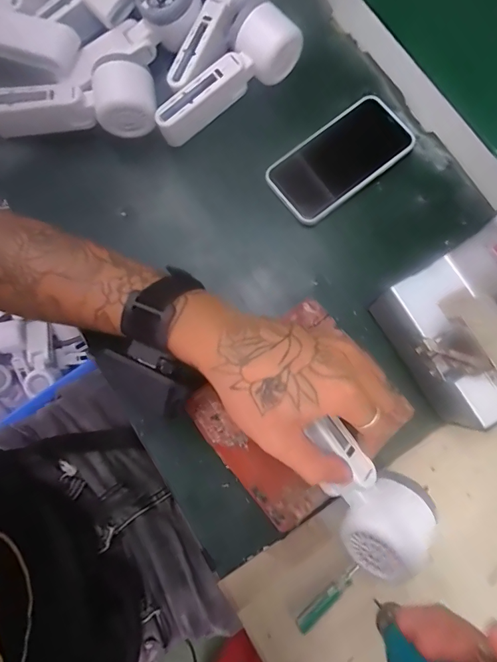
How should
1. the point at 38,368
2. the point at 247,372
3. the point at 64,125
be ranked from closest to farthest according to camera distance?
the point at 247,372
the point at 64,125
the point at 38,368

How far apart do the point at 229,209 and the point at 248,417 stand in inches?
9.21

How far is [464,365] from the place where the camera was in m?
0.28

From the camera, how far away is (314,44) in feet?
1.40

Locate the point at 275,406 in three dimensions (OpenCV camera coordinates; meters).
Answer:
(0.017, 0.046, 0.249)

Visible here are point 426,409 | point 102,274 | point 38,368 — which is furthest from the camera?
point 38,368

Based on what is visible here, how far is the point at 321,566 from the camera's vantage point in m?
0.34

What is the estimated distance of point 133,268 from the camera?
284mm

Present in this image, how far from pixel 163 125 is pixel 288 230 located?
6.13 inches

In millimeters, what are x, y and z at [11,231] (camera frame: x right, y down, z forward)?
(-164, -70, 283)

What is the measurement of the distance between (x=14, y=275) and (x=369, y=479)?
0.29 meters

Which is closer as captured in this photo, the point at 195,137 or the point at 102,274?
the point at 102,274

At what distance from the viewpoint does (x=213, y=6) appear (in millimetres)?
381

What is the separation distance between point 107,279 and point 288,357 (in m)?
0.14

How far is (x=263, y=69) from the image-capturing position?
0.40 m

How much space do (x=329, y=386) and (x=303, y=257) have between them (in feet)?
0.60

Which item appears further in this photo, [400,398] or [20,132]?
[20,132]

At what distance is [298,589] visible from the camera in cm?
34.4

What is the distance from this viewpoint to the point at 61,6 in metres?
0.39

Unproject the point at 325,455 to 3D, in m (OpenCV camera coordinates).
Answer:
(0.052, 0.083, 0.271)

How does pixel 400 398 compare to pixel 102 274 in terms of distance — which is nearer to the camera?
pixel 102 274

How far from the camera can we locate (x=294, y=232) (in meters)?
0.40

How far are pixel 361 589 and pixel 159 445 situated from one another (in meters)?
0.21
